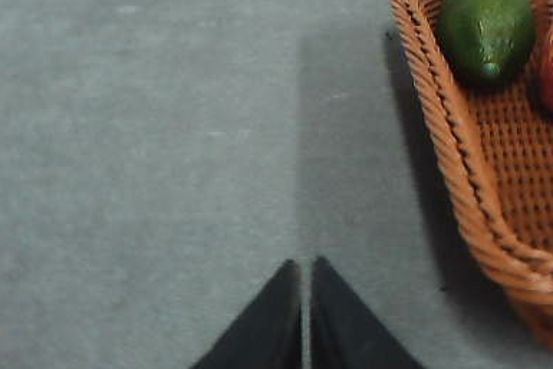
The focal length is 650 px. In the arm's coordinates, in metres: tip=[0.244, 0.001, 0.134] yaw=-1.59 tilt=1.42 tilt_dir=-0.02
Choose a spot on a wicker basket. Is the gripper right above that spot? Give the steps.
Wicker basket: pixel (490, 208)
Spot straight below the gripper: below the image
Gap right in the image: about 0.059 m
Gap up in the image: about 0.088 m
Image right, in the arm's axes = (cos(yaw), sin(yaw)) = (cos(-1.59), sin(-1.59)) = (-0.019, -1.000)
Image up, in the arm's axes = (-sin(yaw), cos(yaw)) = (1.000, -0.019)
Move = gap right * image right + gap up * image up = 0.059 * (-0.019, -1.000) + 0.088 * (1.000, -0.019) = (0.087, -0.061) m
New position = tip + move = (0.244, 0.001) + (0.087, -0.061) = (0.331, -0.060) m
Distance to move = sqrt(0.087^2 + (-0.061)^2) = 0.106 m
Lined up (within 0.02 m)? 0.106 >= 0.02, so no
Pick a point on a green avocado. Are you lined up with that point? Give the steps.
Green avocado: pixel (486, 27)
Spot straight below the gripper: below the image
Gap right in the image: about 0.095 m
Gap up in the image: about 0.244 m
Image right, in the arm's axes = (cos(yaw), sin(yaw)) = (cos(-1.59), sin(-1.59)) = (-0.019, -1.000)
Image up, in the arm's axes = (-sin(yaw), cos(yaw)) = (1.000, -0.019)
Move = gap right * image right + gap up * image up = 0.095 * (-0.019, -1.000) + 0.244 * (1.000, -0.019) = (0.242, -0.100) m
New position = tip + move = (0.244, 0.001) + (0.242, -0.100) = (0.486, -0.099) m
Distance to move = sqrt(0.242^2 + (-0.100)^2) = 0.262 m
Lined up (within 0.02 m)? 0.262 >= 0.02, so no
